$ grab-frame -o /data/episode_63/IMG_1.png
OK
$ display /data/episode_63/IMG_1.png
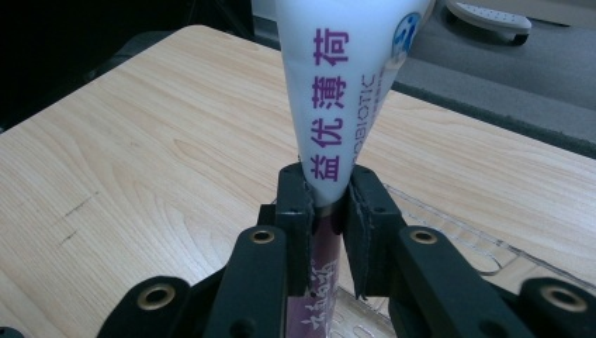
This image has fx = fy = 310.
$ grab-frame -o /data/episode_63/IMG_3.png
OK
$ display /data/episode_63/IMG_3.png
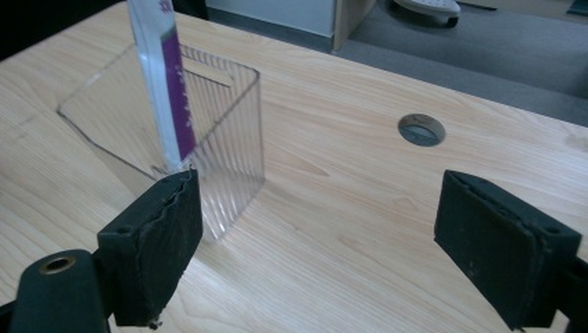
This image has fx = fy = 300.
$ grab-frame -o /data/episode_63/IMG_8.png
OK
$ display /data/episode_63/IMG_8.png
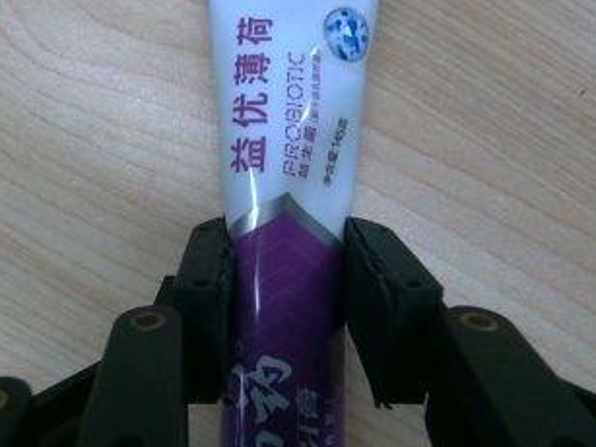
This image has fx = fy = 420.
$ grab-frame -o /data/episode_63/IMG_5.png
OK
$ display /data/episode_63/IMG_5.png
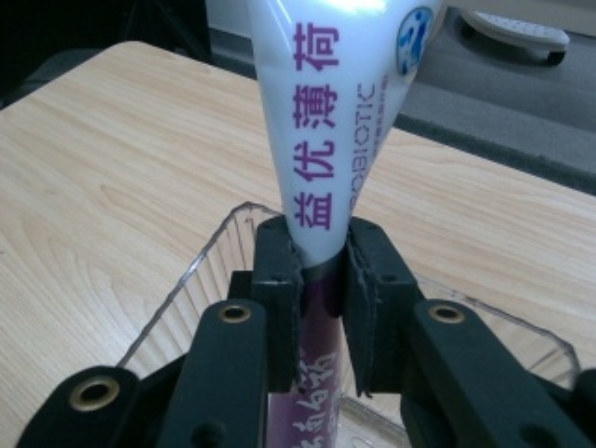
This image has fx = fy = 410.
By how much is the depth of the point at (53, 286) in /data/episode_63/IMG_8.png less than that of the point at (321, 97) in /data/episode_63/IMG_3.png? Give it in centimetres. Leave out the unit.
25.3
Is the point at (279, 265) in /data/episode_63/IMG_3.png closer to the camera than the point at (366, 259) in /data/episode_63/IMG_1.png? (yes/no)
No
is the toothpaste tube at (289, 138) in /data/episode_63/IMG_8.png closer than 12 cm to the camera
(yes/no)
Yes
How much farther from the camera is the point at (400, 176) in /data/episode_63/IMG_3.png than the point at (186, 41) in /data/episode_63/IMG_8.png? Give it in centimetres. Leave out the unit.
17.3
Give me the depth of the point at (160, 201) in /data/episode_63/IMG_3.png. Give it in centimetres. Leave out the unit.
7.3
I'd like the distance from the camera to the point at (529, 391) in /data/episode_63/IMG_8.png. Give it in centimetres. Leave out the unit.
5.6
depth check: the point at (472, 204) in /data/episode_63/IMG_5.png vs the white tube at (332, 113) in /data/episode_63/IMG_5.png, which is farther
point at (472, 204) in /data/episode_63/IMG_5.png
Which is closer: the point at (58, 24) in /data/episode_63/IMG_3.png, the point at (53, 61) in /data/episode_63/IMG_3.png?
point at (53, 61) in /data/episode_63/IMG_3.png
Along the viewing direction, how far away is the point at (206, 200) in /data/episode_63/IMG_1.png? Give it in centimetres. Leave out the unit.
25.4
